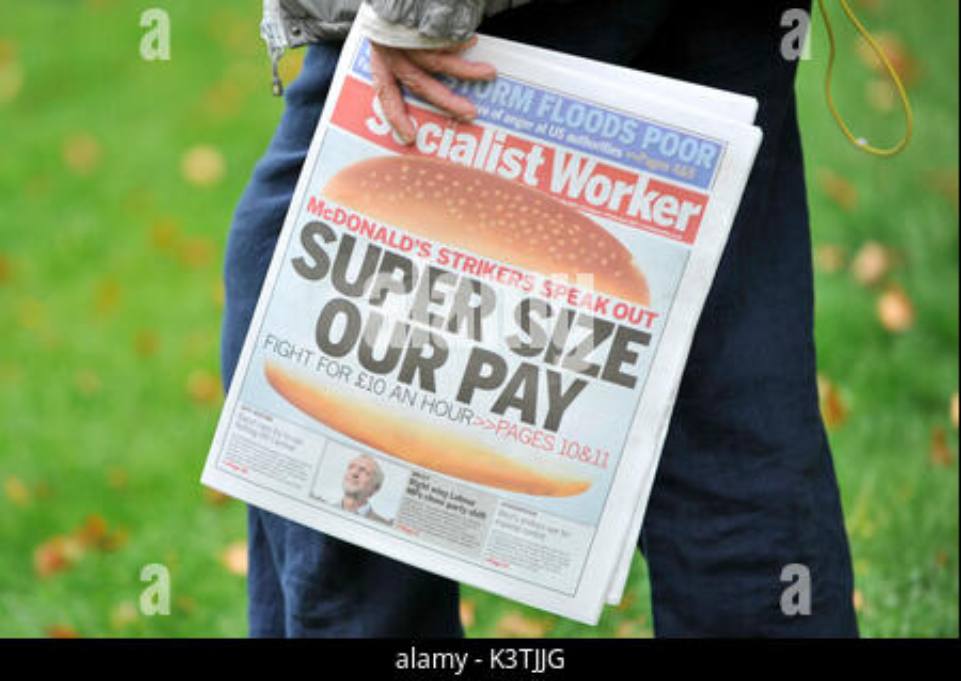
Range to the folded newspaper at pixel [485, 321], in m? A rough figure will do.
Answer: It's about 1.30 m away.
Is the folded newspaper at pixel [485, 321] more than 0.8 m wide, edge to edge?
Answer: no
